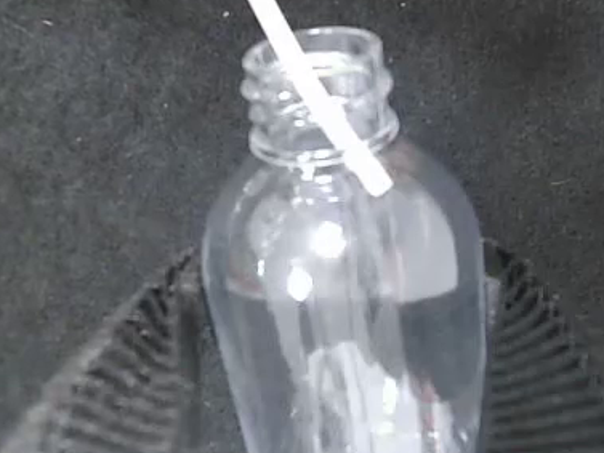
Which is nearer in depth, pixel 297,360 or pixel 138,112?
Pixel 297,360.
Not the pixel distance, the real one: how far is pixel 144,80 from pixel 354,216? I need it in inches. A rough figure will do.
About 3 inches.
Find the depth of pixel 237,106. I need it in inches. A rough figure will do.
About 7 inches.
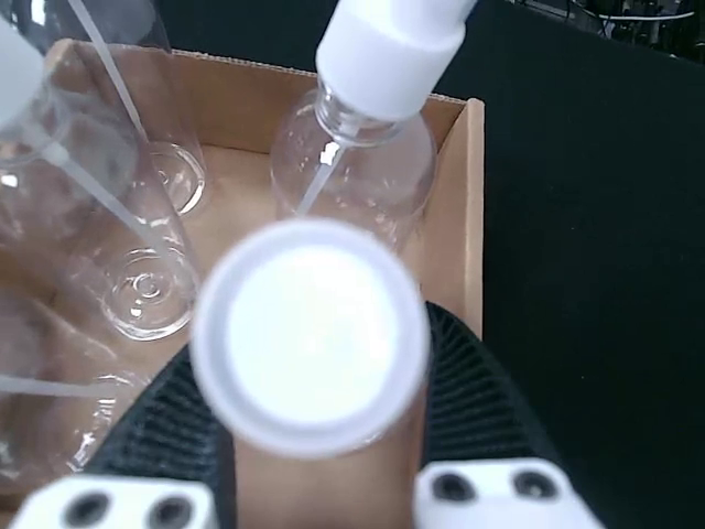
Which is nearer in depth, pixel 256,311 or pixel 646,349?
Pixel 256,311.
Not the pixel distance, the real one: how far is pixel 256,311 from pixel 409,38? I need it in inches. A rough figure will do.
About 2 inches.
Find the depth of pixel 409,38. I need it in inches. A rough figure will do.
About 3 inches.
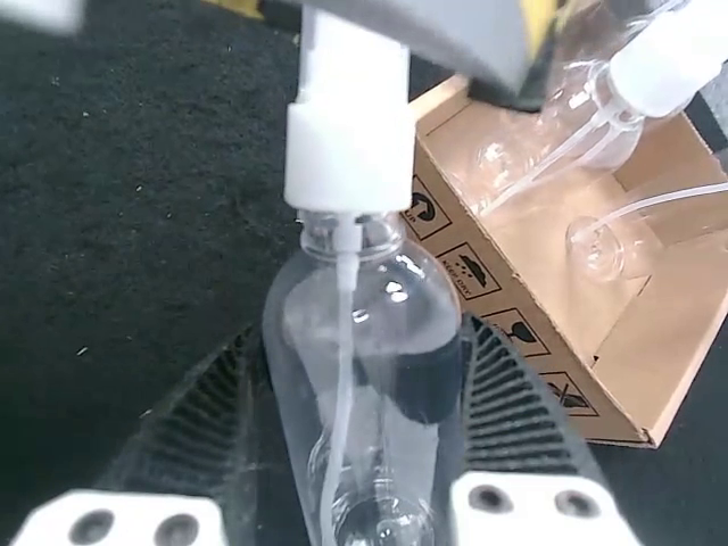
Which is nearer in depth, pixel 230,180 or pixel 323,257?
Pixel 323,257.
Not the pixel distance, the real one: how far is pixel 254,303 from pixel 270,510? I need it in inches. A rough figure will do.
About 3 inches.
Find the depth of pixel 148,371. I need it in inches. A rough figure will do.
About 7 inches.
